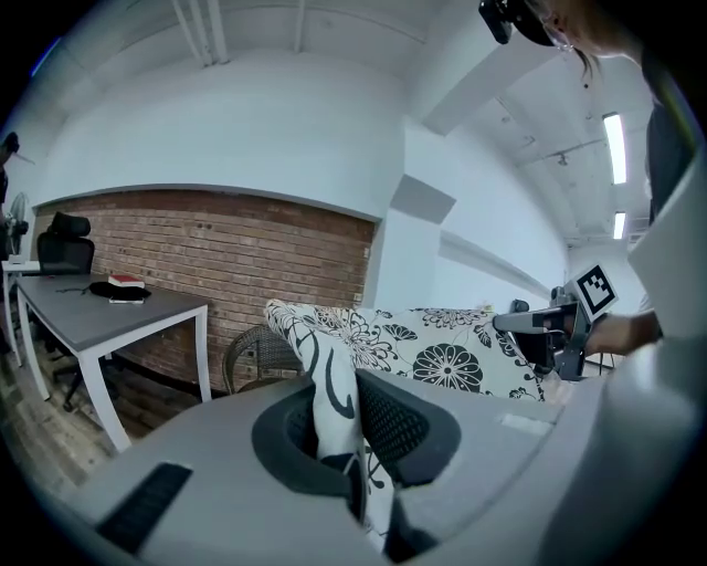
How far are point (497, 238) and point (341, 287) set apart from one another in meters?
1.552

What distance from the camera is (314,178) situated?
2.881 feet

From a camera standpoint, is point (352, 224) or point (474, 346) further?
point (352, 224)

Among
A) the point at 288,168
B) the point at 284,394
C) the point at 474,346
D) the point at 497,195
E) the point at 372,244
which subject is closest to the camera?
the point at 284,394

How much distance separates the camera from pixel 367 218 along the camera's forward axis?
1.039 metres

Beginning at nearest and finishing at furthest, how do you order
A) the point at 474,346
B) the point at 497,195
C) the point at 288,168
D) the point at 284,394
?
1. the point at 284,394
2. the point at 474,346
3. the point at 288,168
4. the point at 497,195

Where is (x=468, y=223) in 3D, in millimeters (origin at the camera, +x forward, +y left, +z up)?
(1159, -958, 489)

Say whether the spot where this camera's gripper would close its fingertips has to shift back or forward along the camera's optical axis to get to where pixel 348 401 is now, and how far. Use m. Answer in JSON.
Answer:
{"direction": "back", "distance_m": 0.028}

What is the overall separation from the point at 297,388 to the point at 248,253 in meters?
1.085

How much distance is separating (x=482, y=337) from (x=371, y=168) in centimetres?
112.9

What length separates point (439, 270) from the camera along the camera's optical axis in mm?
1276

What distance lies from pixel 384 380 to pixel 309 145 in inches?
48.22

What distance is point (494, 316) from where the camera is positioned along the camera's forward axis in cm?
21.1

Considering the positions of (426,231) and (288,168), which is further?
(426,231)

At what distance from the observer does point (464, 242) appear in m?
1.205

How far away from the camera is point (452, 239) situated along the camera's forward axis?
1.199 meters

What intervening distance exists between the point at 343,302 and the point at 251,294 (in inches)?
23.38

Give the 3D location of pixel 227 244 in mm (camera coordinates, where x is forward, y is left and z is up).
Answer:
(900, 784, 245)

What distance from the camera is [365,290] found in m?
1.125

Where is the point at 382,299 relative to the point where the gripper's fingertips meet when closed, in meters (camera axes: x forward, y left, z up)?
(0.857, -0.176, -0.037)

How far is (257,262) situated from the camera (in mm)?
959

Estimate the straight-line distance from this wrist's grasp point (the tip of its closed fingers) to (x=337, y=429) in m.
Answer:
0.048

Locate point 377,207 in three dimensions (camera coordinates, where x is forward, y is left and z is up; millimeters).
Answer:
(989, -162, 480)

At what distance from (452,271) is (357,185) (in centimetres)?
104.5

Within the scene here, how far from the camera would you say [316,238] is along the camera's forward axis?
41.13 inches

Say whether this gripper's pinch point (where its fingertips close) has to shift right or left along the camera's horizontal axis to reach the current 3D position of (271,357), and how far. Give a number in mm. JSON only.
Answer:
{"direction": "left", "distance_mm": 483}
